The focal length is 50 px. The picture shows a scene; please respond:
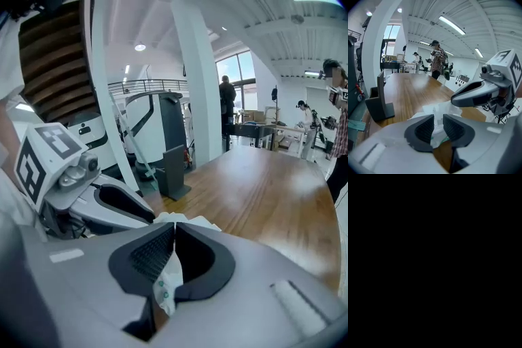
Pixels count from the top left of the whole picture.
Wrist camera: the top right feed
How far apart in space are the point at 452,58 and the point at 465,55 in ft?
5.439

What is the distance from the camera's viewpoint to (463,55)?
414.8cm

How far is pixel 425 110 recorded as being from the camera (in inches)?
6.99

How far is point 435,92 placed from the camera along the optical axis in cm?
41.4

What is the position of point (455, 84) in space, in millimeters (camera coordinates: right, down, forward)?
(906, -112, 2128)

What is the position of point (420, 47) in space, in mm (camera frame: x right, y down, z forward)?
(-1483, -4018, 4391)

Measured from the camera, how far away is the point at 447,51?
4.171 m

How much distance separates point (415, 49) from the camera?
4342mm

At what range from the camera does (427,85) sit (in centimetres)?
49.8

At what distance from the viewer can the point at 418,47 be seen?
14.359 ft

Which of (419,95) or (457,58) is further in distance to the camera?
(457,58)

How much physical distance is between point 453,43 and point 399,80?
414.0 cm

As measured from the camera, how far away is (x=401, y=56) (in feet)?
13.768

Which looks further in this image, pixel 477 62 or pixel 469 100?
pixel 477 62

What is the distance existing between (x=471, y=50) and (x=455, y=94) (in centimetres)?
440.4

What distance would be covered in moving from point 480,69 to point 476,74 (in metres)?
0.533

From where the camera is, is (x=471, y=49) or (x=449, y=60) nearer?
(x=471, y=49)
